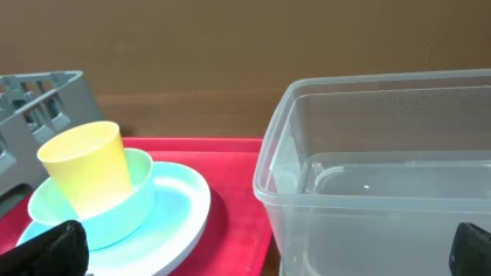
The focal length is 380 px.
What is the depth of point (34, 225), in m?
0.371
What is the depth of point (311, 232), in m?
0.253
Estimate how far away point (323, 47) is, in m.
0.593
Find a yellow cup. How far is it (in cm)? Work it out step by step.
Position in the image: (81, 156)
Opposite edges: (58, 184), (123, 152)
Apparent span = √((123 - 58)² + (184 - 152)²) = 72 px
Physical span ≈ 6.3 cm
Distance from the camera = focal length × physical span / apparent span = 380 × 6.3 / 72 = 33.2 cm
